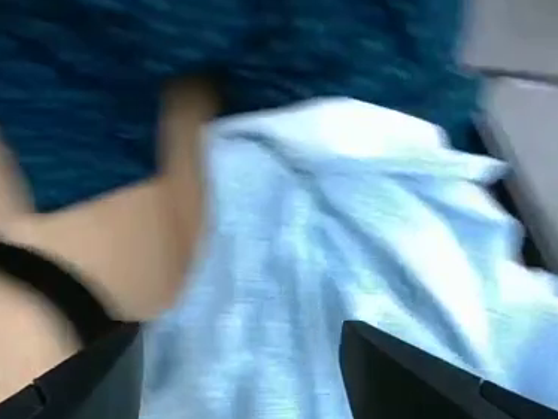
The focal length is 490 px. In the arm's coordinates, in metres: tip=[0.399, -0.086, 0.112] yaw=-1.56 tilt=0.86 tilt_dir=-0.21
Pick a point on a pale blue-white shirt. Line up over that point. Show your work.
Pale blue-white shirt: at (330, 222)
Going straight down, the gripper lands at: (184, 412)
Gap right in the image: about 0.060 m
Gap up in the image: about 0.081 m
Image right, in the arm's axes = (cos(yaw), sin(yaw)) = (cos(-1.56), sin(-1.56)) = (0.011, -1.000)
Image up, in the arm's axes = (-sin(yaw), cos(yaw)) = (1.000, 0.011)
Move = gap right * image right + gap up * image up = 0.060 * (0.011, -1.000) + 0.081 * (1.000, 0.011) = (0.082, -0.059) m
New position = tip + move = (0.399, -0.086) + (0.082, -0.059) = (0.481, -0.145) m
Length of the move = sqrt(0.082^2 + (-0.059)^2) = 0.101 m
Lined up before the move (within 0.02 m)? 0.101 >= 0.02, so no
